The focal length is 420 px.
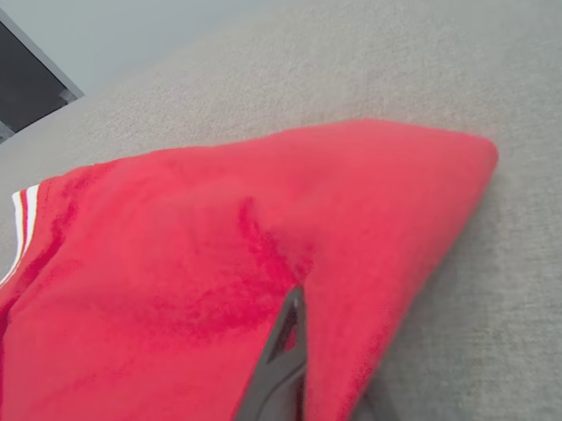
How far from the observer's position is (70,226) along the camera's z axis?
18.5 centimetres

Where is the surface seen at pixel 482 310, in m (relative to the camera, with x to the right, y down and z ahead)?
(0.055, 0.027, 0.109)

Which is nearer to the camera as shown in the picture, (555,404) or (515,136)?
(555,404)

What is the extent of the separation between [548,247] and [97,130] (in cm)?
32.7

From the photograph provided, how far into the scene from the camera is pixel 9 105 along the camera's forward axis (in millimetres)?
1241

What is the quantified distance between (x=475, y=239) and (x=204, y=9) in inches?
27.10

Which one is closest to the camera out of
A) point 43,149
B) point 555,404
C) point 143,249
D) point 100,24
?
point 555,404

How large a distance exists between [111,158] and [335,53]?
0.163 m

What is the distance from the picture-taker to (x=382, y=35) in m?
0.219

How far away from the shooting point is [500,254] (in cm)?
11.5

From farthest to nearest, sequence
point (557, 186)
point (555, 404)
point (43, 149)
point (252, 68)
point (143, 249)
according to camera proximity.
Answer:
point (43, 149)
point (252, 68)
point (143, 249)
point (557, 186)
point (555, 404)

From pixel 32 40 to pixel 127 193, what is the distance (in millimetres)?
794

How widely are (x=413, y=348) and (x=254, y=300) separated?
46 mm

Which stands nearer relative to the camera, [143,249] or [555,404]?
[555,404]

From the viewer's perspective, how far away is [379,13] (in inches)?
9.39

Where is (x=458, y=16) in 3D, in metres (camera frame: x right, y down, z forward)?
(0.085, -0.093, 0.197)

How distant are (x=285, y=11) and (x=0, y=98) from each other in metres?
1.211

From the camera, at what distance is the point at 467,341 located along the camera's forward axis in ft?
0.349

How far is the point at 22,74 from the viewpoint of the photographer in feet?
4.050

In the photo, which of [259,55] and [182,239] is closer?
[182,239]

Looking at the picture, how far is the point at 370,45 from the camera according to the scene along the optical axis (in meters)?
0.217

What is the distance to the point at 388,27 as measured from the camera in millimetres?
222

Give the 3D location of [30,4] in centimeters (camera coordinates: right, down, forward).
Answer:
(-42.4, -34.9, 73.6)
